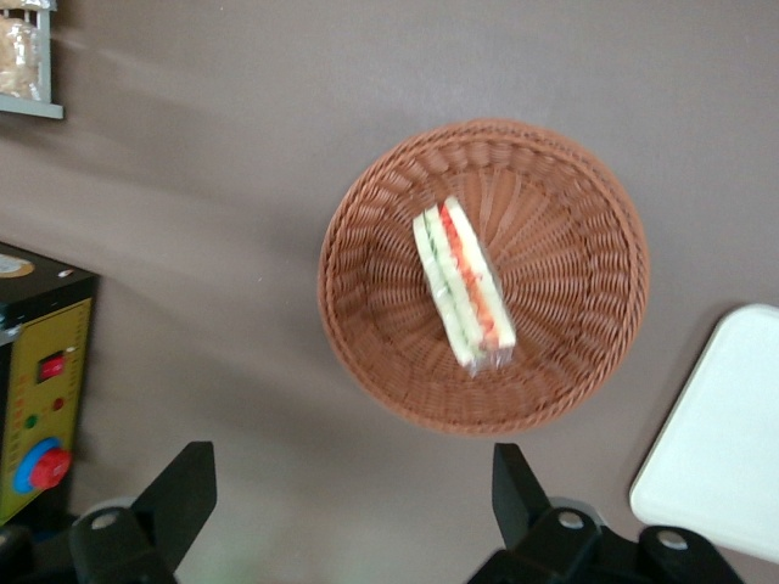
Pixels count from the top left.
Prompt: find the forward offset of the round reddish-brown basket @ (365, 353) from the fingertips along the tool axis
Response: Close to 30.2cm.

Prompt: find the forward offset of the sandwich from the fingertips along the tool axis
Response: Close to 22.4cm.

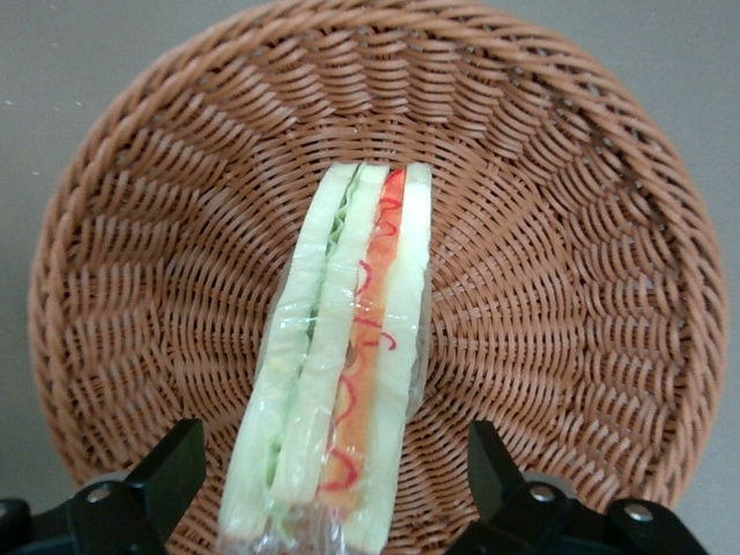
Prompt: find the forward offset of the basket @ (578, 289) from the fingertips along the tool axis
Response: Close to 6.6cm.

